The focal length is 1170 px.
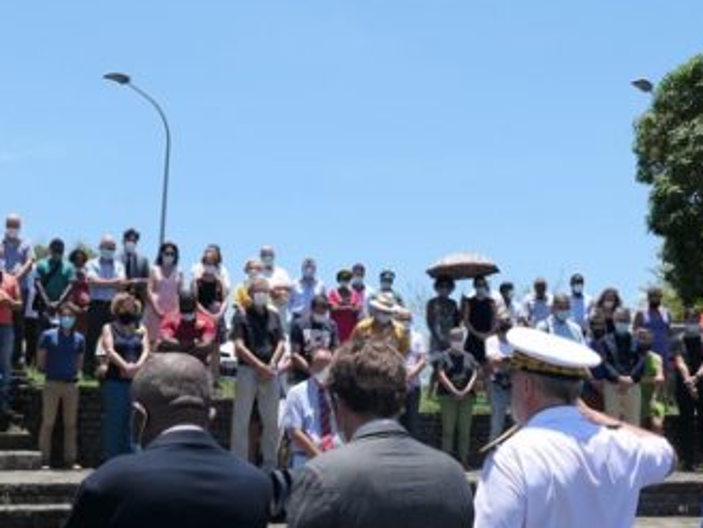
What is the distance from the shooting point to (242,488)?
3367 millimetres

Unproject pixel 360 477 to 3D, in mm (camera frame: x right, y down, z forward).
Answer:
(25, 639, 3476)

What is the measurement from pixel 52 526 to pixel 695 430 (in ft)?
29.0

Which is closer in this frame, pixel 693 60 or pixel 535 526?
pixel 535 526

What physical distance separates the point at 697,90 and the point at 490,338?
2121cm

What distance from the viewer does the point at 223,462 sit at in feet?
11.2

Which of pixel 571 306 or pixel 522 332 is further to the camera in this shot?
pixel 571 306

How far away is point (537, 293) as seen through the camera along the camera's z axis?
604 inches

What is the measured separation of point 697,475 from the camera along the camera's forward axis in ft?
47.5

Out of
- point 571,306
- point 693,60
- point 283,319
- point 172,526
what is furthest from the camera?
point 693,60

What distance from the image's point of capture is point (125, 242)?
1449cm

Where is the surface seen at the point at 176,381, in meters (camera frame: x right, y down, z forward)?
(-0.53, 0.35, 3.47)

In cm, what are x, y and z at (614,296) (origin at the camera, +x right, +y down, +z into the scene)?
(311, 39, 1407)

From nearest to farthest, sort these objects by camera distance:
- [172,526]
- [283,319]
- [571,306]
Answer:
[172,526] < [283,319] < [571,306]

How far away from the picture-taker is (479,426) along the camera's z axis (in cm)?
1641

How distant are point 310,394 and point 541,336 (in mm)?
5166

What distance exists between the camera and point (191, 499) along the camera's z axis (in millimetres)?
3243

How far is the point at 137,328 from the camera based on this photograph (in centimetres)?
1151

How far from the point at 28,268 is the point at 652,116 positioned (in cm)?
2314

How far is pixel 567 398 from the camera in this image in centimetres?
396

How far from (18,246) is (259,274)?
2986 millimetres

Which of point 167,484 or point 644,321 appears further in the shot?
point 644,321

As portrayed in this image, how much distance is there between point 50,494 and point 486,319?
6.02 metres
